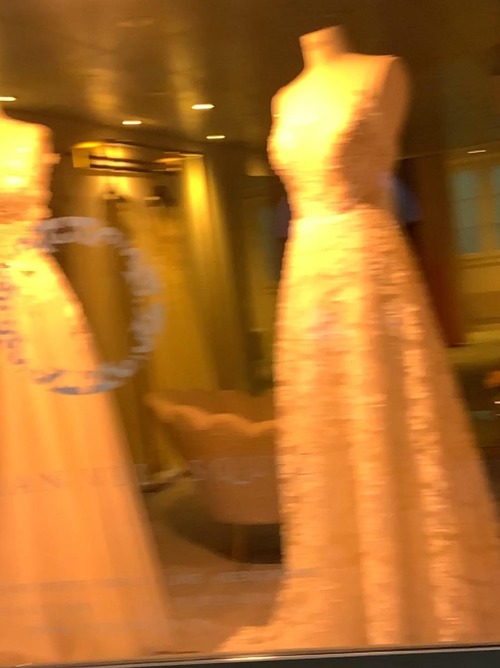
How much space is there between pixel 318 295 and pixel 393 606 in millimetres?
834

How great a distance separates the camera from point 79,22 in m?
3.31

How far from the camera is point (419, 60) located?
14.9ft

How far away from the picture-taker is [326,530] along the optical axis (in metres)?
2.38

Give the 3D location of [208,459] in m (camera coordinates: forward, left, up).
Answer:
(3.51, 0.16, -0.49)

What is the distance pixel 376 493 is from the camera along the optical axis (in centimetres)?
233

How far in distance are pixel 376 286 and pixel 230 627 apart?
107 centimetres

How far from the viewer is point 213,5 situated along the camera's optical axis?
11.1 feet

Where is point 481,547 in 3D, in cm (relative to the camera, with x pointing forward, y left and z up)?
(233, -60, -55)

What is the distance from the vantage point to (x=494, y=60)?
4498 millimetres

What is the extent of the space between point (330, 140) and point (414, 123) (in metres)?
2.44

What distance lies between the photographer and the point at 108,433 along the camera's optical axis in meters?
2.62

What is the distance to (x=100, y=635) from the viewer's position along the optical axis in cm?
229

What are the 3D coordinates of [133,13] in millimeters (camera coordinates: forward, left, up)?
(3311, 426, 1164)

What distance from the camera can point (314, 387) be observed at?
2394 mm
